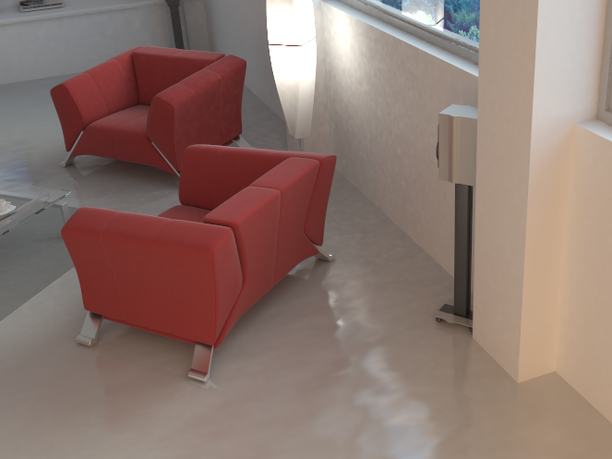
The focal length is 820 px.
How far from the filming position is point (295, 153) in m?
4.38

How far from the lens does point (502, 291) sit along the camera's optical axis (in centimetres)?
361

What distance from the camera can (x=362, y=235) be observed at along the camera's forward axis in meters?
5.05

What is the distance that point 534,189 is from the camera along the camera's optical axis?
127 inches

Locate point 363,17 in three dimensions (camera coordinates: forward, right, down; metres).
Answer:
(5.04, 0.35, -1.31)

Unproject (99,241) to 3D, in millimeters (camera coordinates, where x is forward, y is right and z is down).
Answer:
(3885, -966, 56)

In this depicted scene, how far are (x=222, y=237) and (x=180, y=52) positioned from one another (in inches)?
127

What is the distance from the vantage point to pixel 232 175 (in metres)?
4.53

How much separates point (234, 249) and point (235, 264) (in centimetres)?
10

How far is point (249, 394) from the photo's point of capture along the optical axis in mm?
3741

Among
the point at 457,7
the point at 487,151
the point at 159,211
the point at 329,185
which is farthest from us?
the point at 159,211

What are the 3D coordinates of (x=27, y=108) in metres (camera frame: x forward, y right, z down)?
(7.82, -2.62, -1.14)

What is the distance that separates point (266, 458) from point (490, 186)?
1.48 m

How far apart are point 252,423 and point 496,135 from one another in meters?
1.61

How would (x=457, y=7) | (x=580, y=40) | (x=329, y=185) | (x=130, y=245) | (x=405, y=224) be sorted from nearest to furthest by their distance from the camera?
1. (x=580, y=40)
2. (x=130, y=245)
3. (x=457, y=7)
4. (x=329, y=185)
5. (x=405, y=224)

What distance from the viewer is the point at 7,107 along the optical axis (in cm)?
789

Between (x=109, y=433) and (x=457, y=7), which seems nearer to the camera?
(x=109, y=433)

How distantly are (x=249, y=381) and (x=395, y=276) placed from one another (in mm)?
1154

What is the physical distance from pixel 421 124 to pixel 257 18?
3.10 m

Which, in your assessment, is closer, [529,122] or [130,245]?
[529,122]

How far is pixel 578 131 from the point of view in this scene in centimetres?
316

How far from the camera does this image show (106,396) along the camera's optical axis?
150 inches
